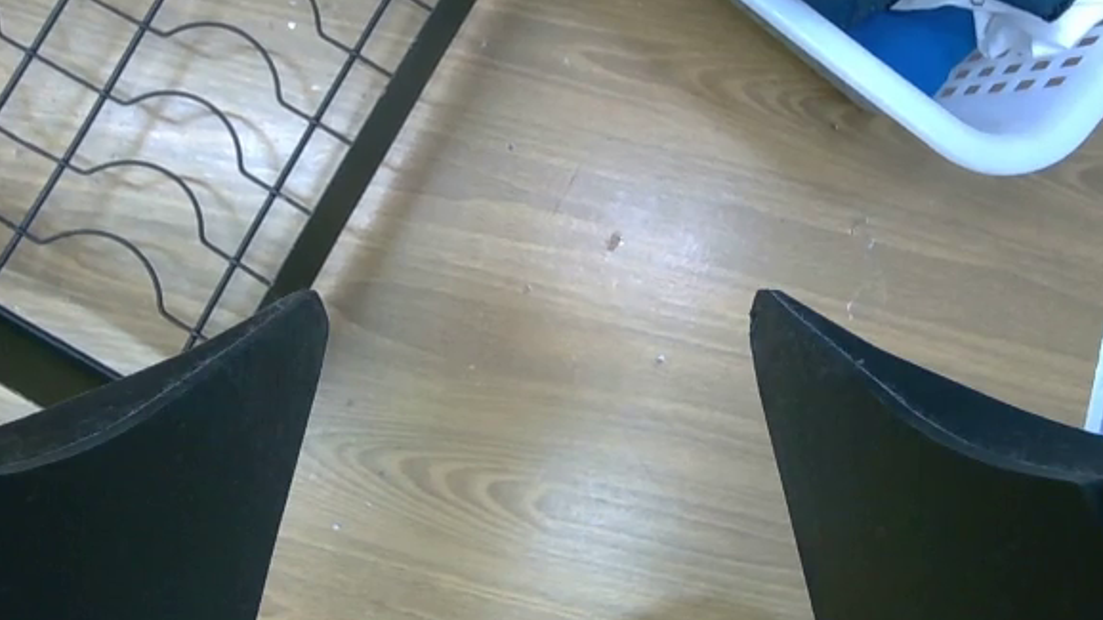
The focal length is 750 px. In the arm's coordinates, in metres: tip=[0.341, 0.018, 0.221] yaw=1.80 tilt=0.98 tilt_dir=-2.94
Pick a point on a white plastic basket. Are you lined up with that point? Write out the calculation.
White plastic basket: pixel (1010, 115)
Spot straight below the gripper: (536, 298)
Error right in the picture ≈ 0.181 m
Error up in the picture ≈ 0.068 m
Picture right, in the arm's axes = (cos(yaw), sin(yaw)) = (cos(1.80), sin(1.80)) = (-0.227, 0.974)
Picture up, in the arm's axes = (-sin(yaw), cos(yaw)) = (-0.974, -0.227)
Move = error right × picture right + error up × picture up = 0.181 × (-0.227, 0.974) + 0.068 × (-0.974, -0.227) = (-0.107, 0.161) m
Goal = tip + move = (0.341, 0.018) + (-0.107, 0.161) = (0.234, 0.179) m
Distance to move = √((-0.107)² + 0.161²) = 0.193 m
Lined up (within 0.02 m)? 0.193 ≥ 0.02, so no
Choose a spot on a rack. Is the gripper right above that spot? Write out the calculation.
Rack: pixel (107, 63)
Spot straight below the gripper: (536, 298)
Error right in the picture ≈ -0.206 m
Error up in the picture ≈ 0.114 m
Picture right, in the arm's axes = (cos(yaw), sin(yaw)) = (cos(1.80), sin(1.80)) = (-0.227, 0.974)
Picture up, in the arm's axes = (-sin(yaw), cos(yaw)) = (-0.974, -0.227)
Move = error right × picture right + error up × picture up = -0.206 × (-0.227, 0.974) + 0.114 × (-0.974, -0.227) = (-0.064, -0.227) m
Goal = tip + move = (0.341, 0.018) + (-0.064, -0.227) = (0.277, -0.209) m
Distance to move = √((-0.064)² + (-0.227)²) = 0.236 m
Lined up (within 0.02 m)? 0.236 ≥ 0.02, so no
